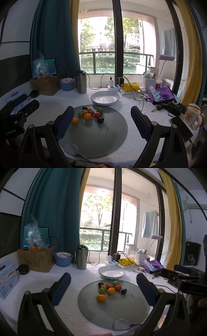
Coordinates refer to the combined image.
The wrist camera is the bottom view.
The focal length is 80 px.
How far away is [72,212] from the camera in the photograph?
0.496m

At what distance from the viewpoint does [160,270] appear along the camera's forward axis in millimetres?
523

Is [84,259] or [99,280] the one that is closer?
[99,280]

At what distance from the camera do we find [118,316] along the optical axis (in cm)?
19.6

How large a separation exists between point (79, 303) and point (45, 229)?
0.596 meters

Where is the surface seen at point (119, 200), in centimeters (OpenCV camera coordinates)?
(17.3, -52.1, 68.2)

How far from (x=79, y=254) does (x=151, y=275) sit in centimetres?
54.4

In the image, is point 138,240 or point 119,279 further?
point 138,240

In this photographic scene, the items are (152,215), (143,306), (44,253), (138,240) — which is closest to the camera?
(143,306)

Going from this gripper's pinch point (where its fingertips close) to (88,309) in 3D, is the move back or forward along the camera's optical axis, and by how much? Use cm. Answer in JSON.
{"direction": "forward", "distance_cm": 9.3}

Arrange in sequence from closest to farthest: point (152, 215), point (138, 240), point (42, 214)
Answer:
point (42, 214) < point (152, 215) < point (138, 240)

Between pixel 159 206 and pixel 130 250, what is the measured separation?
1684mm

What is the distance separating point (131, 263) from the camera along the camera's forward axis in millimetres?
649

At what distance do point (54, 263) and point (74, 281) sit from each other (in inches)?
11.45

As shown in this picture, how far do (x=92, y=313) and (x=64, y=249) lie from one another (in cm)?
57.2

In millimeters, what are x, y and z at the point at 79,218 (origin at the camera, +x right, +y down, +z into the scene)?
(-173, -240, 524)

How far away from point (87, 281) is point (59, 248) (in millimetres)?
422

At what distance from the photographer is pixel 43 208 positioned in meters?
0.445

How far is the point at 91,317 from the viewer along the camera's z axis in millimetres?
190

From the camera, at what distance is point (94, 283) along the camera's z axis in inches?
15.76

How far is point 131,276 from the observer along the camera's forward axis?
49.4cm

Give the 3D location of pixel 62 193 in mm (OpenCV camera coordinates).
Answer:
(-345, -487, 472)

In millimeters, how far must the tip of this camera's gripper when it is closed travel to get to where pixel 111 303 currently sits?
219

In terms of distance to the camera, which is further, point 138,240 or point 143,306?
point 138,240

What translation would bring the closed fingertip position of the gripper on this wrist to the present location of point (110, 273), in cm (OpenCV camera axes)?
(5.5, 11.6, 39.3)

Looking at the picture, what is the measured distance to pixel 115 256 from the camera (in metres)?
0.712

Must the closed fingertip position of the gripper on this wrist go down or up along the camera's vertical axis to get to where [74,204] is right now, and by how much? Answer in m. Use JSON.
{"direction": "up", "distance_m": 0.367}
